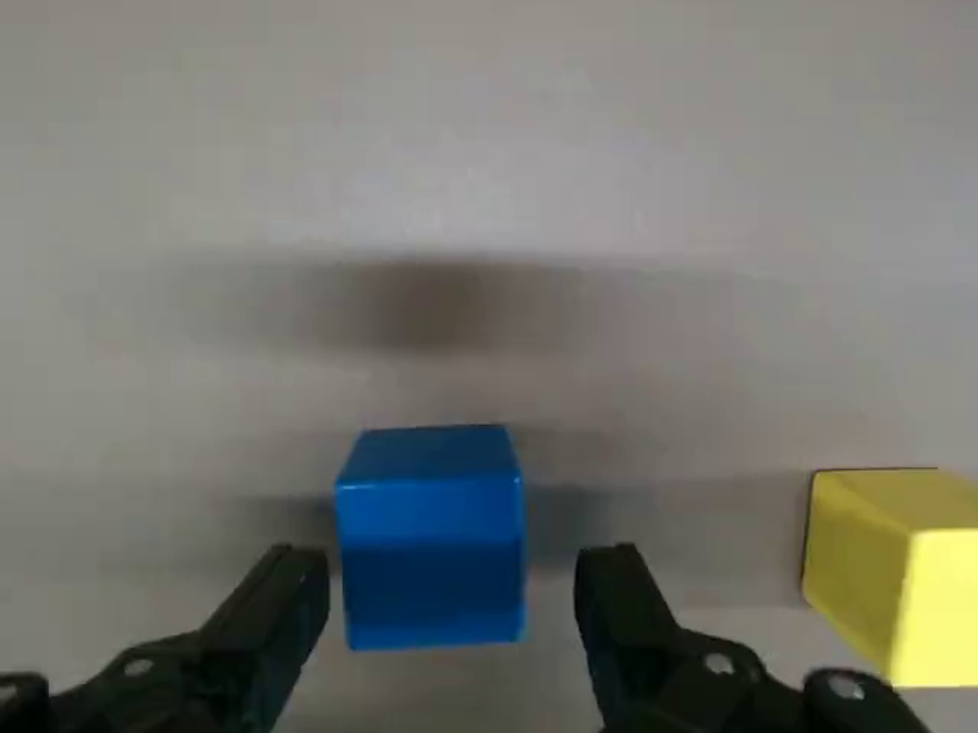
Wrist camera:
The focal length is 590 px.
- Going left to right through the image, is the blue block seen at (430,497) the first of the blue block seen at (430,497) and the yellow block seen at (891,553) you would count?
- Yes
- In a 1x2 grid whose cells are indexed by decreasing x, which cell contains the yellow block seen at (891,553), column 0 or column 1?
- Column 0
